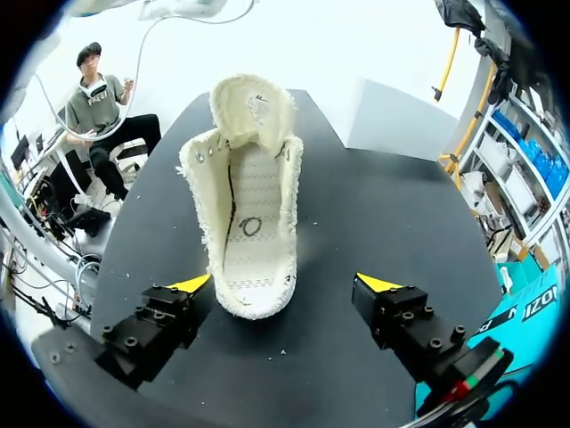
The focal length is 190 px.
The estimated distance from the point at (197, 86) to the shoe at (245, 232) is 1576 millimeters.
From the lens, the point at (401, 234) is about 219 millimeters away.
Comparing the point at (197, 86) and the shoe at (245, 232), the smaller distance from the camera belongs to the shoe at (245, 232).
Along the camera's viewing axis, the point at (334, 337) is 141 millimeters out.
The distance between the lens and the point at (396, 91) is 228 millimeters.
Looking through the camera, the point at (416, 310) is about 60 millimeters away.
